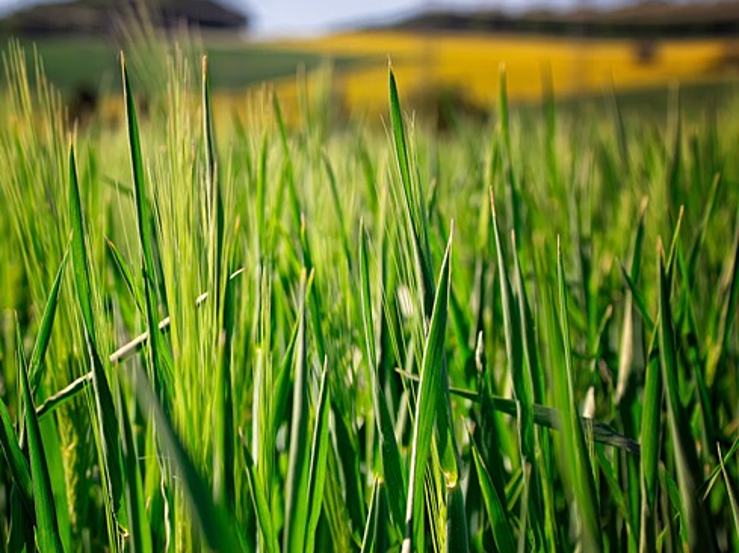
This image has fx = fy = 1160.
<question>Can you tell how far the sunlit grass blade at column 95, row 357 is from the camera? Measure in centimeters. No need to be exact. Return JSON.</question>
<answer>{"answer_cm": 65}</answer>
